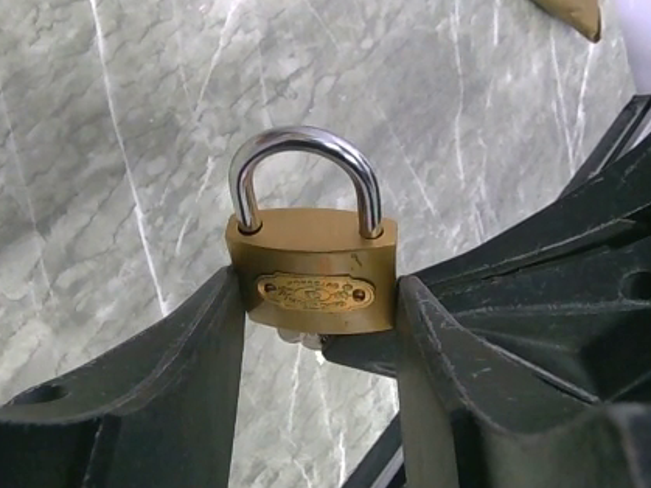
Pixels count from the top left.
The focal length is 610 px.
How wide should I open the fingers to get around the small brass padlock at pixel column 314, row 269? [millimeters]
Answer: Probably around 38 mm.
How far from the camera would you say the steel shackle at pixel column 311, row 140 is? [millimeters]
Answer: Close to 124 mm.
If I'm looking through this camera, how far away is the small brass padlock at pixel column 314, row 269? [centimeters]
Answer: Maybe 13.4 cm.
